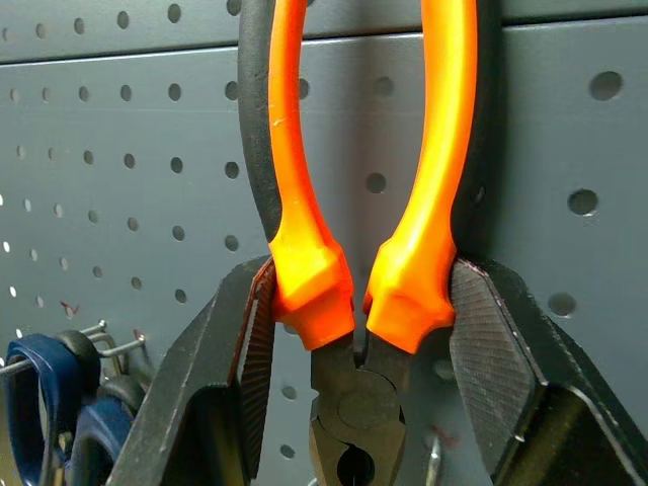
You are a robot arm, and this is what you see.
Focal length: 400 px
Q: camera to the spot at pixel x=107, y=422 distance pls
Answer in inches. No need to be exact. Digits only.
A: 6
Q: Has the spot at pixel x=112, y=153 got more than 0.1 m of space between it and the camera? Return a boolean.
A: true
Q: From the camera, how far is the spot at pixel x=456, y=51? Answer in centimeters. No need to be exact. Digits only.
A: 8
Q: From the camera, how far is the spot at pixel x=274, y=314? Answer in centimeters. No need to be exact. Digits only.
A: 9
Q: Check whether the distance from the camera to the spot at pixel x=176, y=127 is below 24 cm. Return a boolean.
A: true
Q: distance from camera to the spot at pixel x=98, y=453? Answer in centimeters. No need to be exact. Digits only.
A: 15
